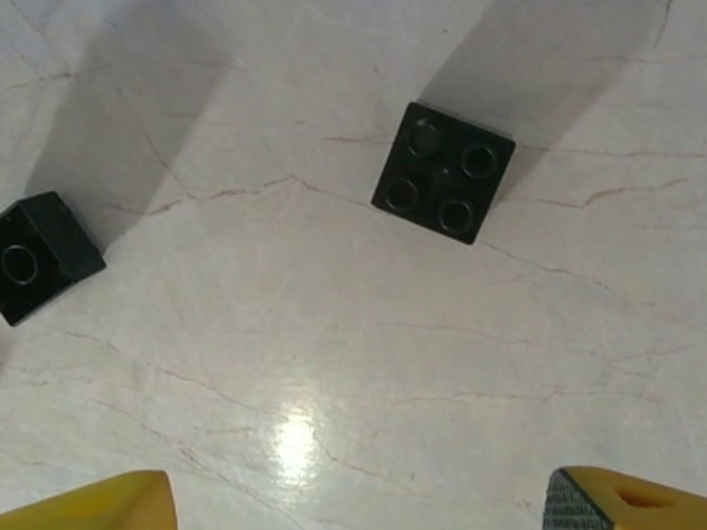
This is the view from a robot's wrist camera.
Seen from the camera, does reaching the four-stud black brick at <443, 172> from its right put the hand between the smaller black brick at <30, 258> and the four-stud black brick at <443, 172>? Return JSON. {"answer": "no"}
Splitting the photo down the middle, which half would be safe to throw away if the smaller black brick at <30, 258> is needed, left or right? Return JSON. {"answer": "right"}
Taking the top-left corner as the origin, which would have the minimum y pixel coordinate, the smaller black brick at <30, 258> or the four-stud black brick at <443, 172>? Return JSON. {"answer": "the four-stud black brick"}
